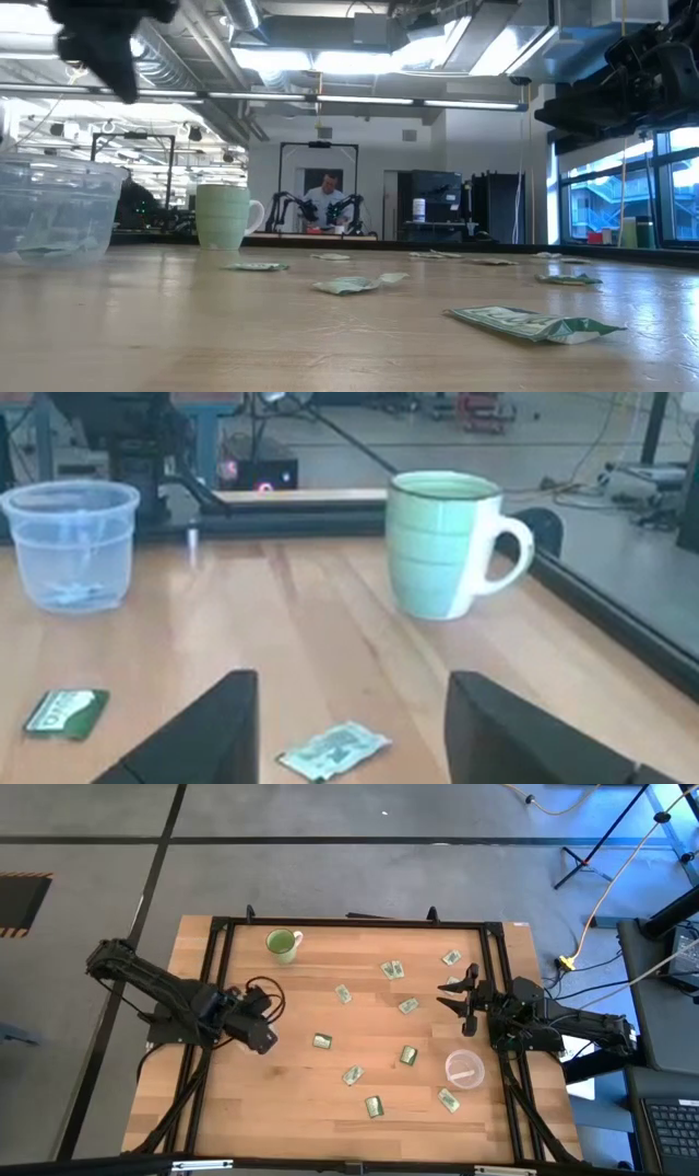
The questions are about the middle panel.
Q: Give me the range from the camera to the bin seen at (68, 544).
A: 0.560 metres
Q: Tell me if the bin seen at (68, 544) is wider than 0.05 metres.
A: yes
